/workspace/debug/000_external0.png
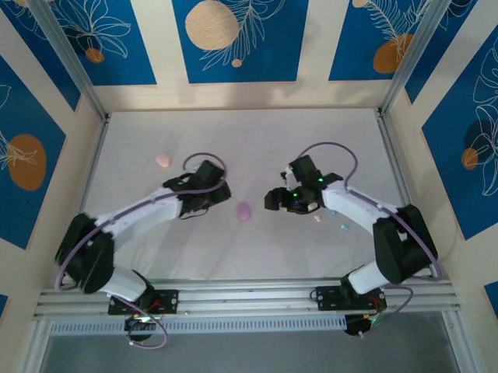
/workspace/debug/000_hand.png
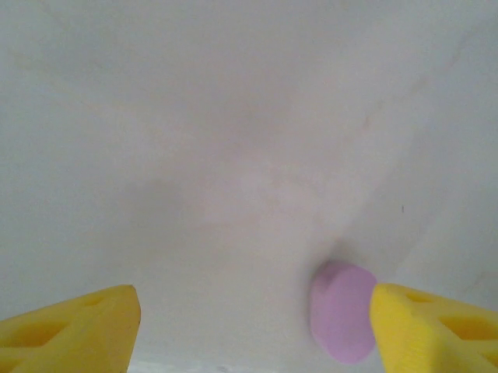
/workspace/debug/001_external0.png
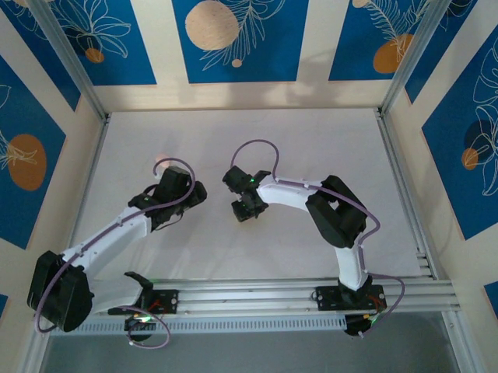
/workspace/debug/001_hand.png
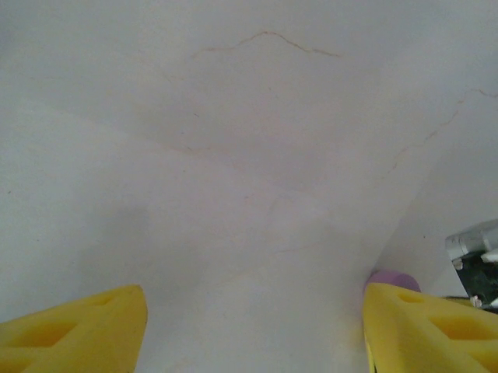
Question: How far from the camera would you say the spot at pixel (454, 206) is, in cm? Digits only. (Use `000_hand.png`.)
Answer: 24.3

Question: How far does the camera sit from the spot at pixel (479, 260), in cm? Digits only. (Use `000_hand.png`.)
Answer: 24.9

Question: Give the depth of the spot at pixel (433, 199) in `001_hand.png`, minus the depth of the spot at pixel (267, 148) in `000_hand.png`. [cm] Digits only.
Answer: 8.6

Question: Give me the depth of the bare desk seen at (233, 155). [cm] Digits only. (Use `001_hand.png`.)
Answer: 21.4

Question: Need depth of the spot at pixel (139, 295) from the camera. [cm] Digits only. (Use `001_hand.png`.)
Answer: 8.8

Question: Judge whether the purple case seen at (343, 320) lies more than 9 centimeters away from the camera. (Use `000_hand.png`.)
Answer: Yes.

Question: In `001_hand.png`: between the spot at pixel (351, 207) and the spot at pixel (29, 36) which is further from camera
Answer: spot at pixel (351, 207)

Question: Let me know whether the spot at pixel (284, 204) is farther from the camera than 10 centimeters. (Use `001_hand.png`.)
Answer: Yes.

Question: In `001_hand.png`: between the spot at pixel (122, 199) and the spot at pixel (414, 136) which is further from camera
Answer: spot at pixel (414, 136)

